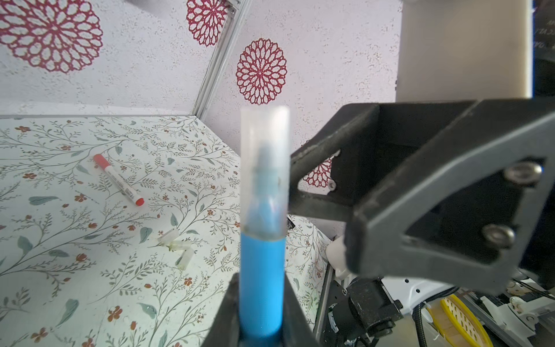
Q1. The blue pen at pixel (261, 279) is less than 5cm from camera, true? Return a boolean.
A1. False

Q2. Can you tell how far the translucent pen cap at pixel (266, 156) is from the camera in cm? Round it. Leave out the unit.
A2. 6

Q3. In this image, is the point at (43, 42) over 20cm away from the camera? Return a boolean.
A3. True

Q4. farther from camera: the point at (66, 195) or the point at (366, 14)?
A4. point at (366, 14)

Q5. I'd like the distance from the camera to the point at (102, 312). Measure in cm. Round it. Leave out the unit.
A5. 26

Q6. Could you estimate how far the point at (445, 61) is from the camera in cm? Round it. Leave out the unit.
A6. 9

